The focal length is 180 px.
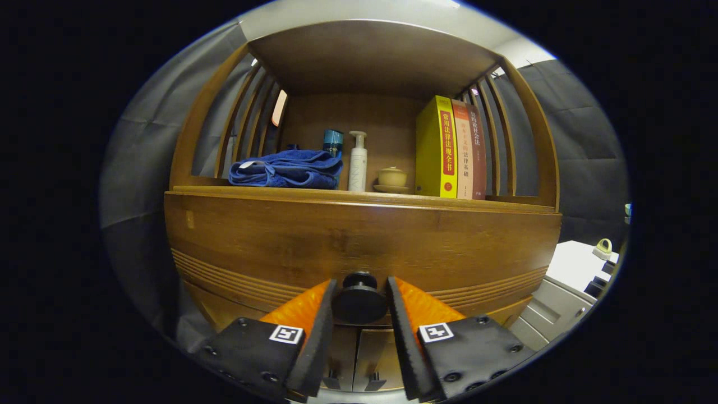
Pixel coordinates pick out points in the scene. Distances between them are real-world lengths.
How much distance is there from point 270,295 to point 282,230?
79mm

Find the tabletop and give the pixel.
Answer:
[505, 203]

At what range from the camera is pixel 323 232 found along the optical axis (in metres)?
0.136

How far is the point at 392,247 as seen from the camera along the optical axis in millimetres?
138

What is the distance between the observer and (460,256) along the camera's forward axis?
141 millimetres

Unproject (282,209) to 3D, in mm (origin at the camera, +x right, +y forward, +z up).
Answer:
(-63, 133, 0)

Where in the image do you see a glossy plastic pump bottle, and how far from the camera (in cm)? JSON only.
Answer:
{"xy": [358, 165], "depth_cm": 47.2}

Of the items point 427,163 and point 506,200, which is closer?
point 506,200

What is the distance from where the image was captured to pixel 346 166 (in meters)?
0.506

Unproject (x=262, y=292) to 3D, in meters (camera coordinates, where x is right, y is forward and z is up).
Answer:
(-0.096, 0.139, -0.091)

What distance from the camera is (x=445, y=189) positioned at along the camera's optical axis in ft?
1.160

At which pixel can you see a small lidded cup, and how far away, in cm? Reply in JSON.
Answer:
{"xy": [392, 178], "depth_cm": 44.1}

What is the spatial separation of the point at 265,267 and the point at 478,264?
0.195 m

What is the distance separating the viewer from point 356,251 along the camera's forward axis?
0.138 meters

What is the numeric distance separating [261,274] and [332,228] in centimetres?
8.7

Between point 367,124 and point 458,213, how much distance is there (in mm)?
486

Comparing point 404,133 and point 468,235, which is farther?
point 404,133

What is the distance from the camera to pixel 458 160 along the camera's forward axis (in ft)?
1.154

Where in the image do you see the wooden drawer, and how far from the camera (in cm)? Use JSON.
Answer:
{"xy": [359, 241], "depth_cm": 13.7}

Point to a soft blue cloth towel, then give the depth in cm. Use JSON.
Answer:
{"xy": [289, 169], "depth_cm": 24.8}

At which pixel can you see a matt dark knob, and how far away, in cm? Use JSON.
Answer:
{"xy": [359, 300], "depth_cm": 11.4}

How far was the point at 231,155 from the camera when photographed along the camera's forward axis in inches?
12.32

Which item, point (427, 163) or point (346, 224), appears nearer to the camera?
point (346, 224)
